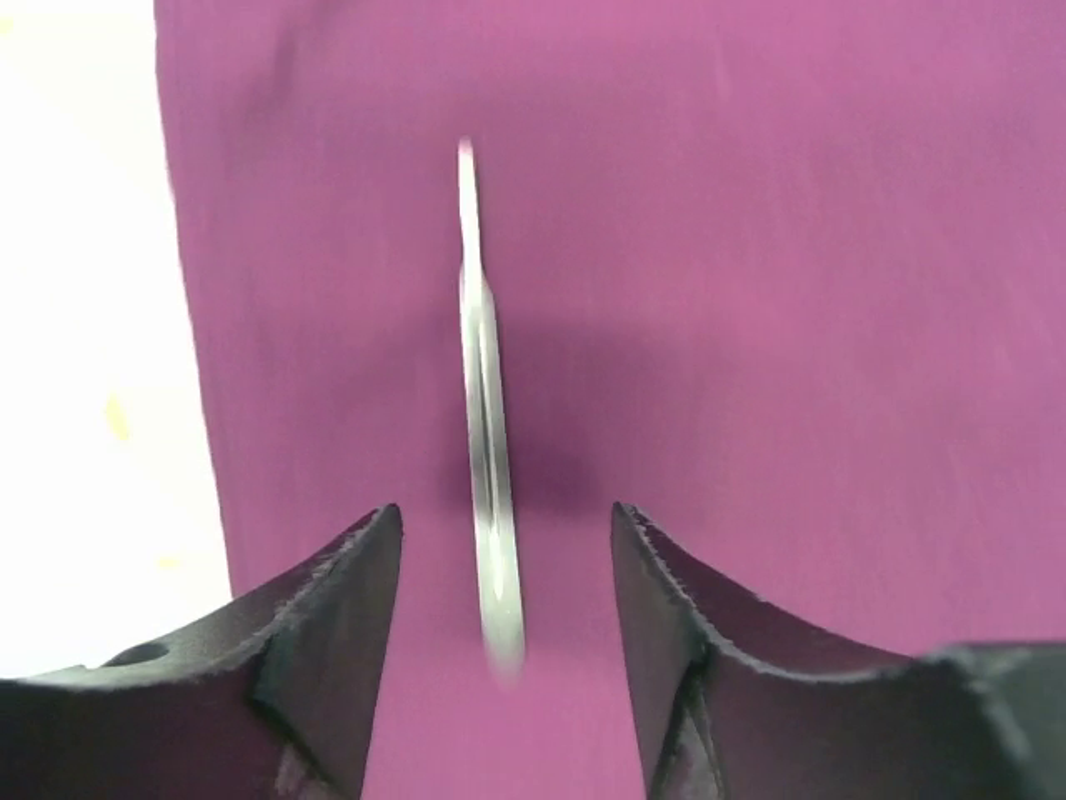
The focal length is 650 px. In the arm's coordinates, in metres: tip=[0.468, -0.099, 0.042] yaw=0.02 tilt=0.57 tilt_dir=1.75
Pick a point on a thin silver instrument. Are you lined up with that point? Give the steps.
Thin silver instrument: pixel (490, 470)
Where the gripper would land: (520, 474)
Offset right in the picture ≈ -0.008 m
Offset up in the picture ≈ 0.001 m
Picture right, in the arm's axes = (cos(yaw), sin(yaw)) = (cos(0.02), sin(0.02)) = (1.000, 0.020)
Picture up, in the arm's axes = (-sin(yaw), cos(yaw)) = (-0.020, 1.000)
Move = offset right × picture right + offset up × picture up = -0.008 × (1.000, 0.020) + 0.001 × (-0.020, 1.000) = (-0.008, 0.001) m
Goal = tip + move = (0.468, -0.099) + (-0.008, 0.001) = (0.460, -0.098) m
Length of the move = √((-0.008)² + 0.001²) = 0.008 m
Lined up (within 0.02 m)? 0.008 < 0.02, so yes
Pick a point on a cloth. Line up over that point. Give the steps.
Cloth: pixel (775, 217)
Where the gripper would land: (520, 474)
Offset right in the picture ≈ 0.058 m
Offset up in the picture ≈ 0.065 m
Picture right, in the arm's axes = (cos(yaw), sin(yaw)) = (cos(0.02), sin(0.02)) = (1.000, 0.020)
Picture up, in the arm's axes = (-sin(yaw), cos(yaw)) = (-0.020, 1.000)
Move = offset right × picture right + offset up × picture up = 0.058 × (1.000, 0.020) + 0.065 × (-0.020, 1.000) = (0.057, 0.066) m
Goal = tip + move = (0.468, -0.099) + (0.057, 0.066) = (0.525, -0.033) m
Length of the move = √(0.057² + 0.066²) = 0.087 m
Already lined up (within 0.02 m)? 0.087 ≥ 0.02, so no
